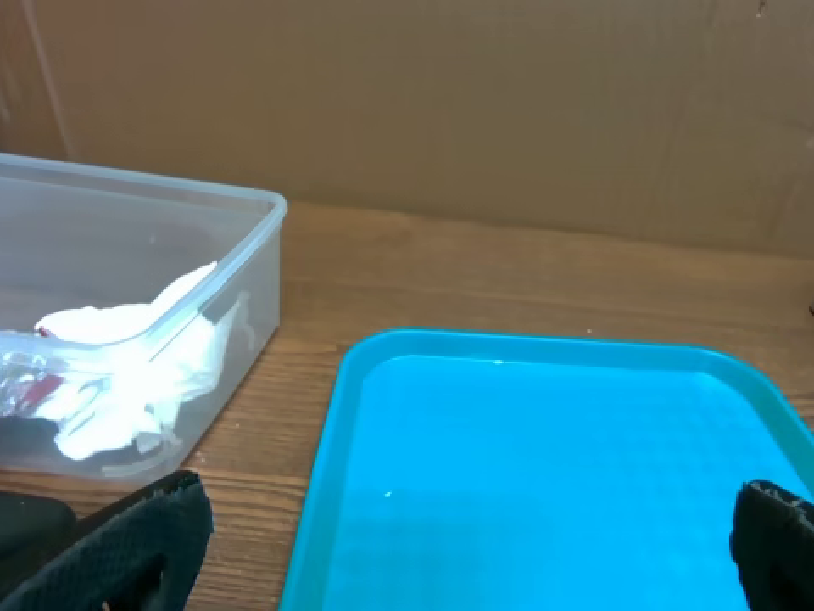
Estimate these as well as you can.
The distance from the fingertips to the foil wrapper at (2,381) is 27.3 centimetres.
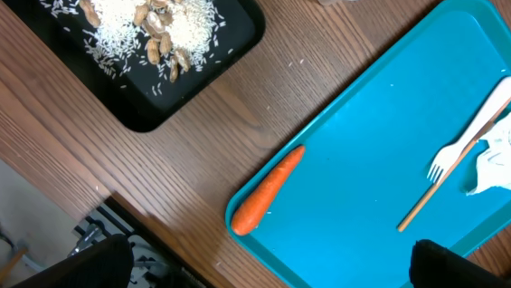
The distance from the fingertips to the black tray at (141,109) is 29.9 centimetres.
